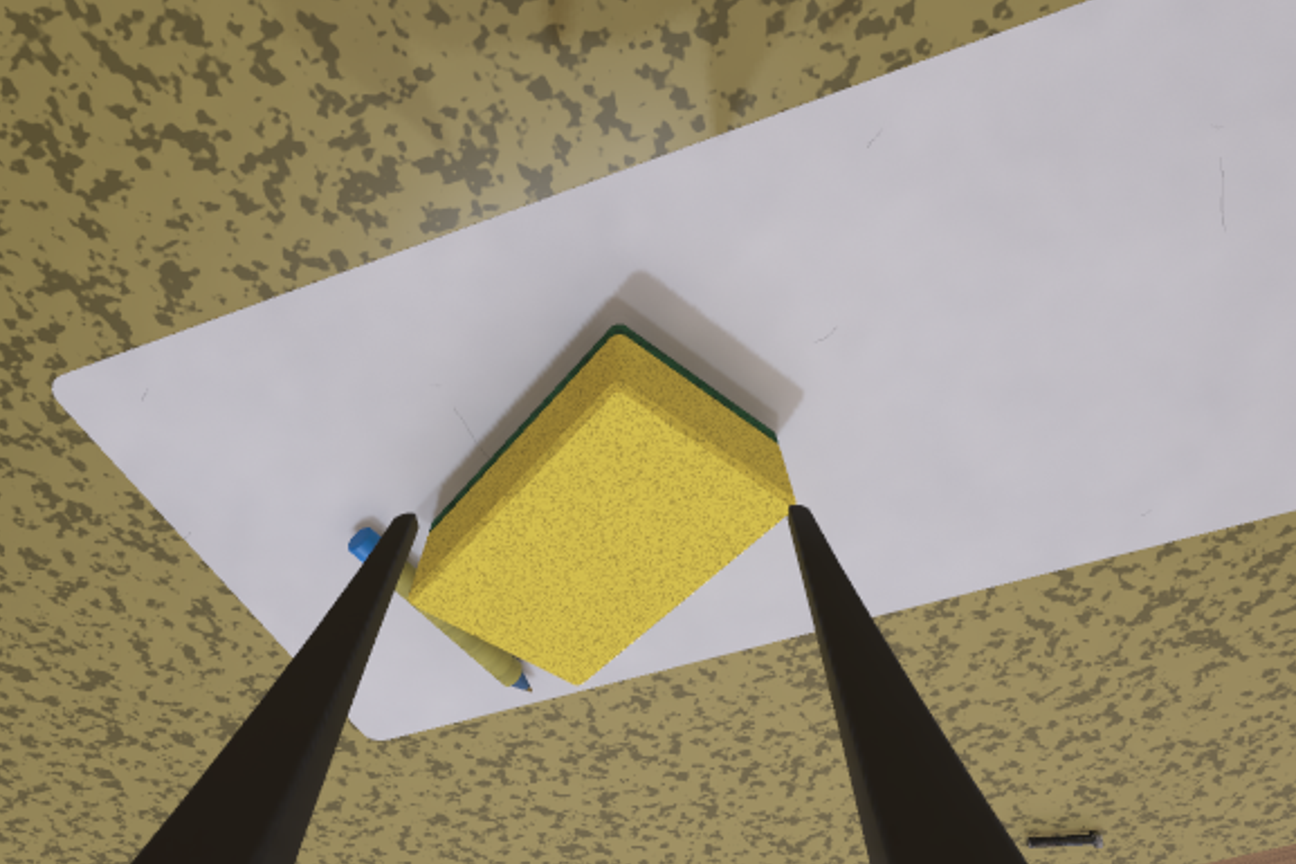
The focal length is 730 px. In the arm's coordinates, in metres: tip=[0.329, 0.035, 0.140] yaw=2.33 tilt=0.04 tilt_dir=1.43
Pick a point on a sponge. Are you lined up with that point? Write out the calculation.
Sponge: pixel (603, 510)
Going straight down, the gripper lands at: (611, 258)
Gap right in the image ≈ -0.006 m
Gap up in the image ≈ -0.067 m
Image right, in the arm's axes = (cos(yaw), sin(yaw)) = (cos(2.33), sin(2.33)) = (-0.688, 0.725)
Image up, in the arm's axes = (-sin(yaw), cos(yaw)) = (-0.725, -0.688)
Move = gap right × image right + gap up × image up = -0.006 × (-0.688, 0.725) + (-0.067) × (-0.725, -0.688) = (0.053, 0.042) m
Goal = tip + move = (0.329, 0.035) + (0.053, 0.042) = (0.382, 0.077) m
Length of the move = √(0.053² + 0.042²) = 0.068 m
Lined up (within 0.02 m)? 0.068 ≥ 0.02, so no
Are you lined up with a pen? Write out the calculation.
Pen: pixel (475, 647)
Going straight down, the gripper lands at: (611, 258)
Gap right in the image ≈ -0.064 m
Gap up in the image ≈ -0.163 m
Image right, in the arm's axes = (cos(yaw), sin(yaw)) = (cos(2.33), sin(2.33)) = (-0.688, 0.725)
Image up, in the arm's axes = (-sin(yaw), cos(yaw)) = (-0.725, -0.688)
Move = gap right × image right + gap up × image up = -0.064 × (-0.688, 0.725) + (-0.163) × (-0.725, -0.688) = (0.162, 0.066) m
Goal = tip + move = (0.329, 0.035) + (0.162, 0.066) = (0.491, 0.101) m
Length of the move = √(0.162² + 0.066²) = 0.175 m
Lined up (within 0.02 m)? 0.175 ≥ 0.02, so no
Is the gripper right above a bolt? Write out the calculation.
Bolt: pixel (1065, 840)
Going straight down, the gripper lands at: (611, 258)
Gap right in the image ≈ 0.223 m
Gap up in the image ≈ -0.340 m
Image right, in the arm's axes = (cos(yaw), sin(yaw)) = (cos(2.33), sin(2.33)) = (-0.688, 0.725)
Image up, in the arm's axes = (-sin(yaw), cos(yaw)) = (-0.725, -0.688)
Move = gap right × image right + gap up × image up = 0.223 × (-0.688, 0.725) + (-0.340) × (-0.725, -0.688) = (0.093, 0.396) m
Goal = tip + move = (0.329, 0.035) + (0.093, 0.396) = (0.422, 0.431) m
Length of the move = √(0.093² + 0.396²) = 0.407 m
Lined up (within 0.02 m)? 0.407 ≥ 0.02, so no
